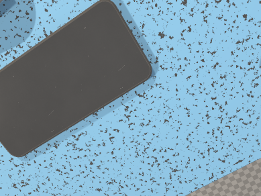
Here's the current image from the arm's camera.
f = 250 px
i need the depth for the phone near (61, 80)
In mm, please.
203 millimetres
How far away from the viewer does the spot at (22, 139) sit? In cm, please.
21.4 centimetres
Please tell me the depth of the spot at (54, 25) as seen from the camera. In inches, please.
7.9 inches
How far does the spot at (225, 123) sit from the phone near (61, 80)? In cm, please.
14.8 centimetres
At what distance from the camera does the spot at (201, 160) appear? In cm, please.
23.3 centimetres
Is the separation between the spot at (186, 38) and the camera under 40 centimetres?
yes
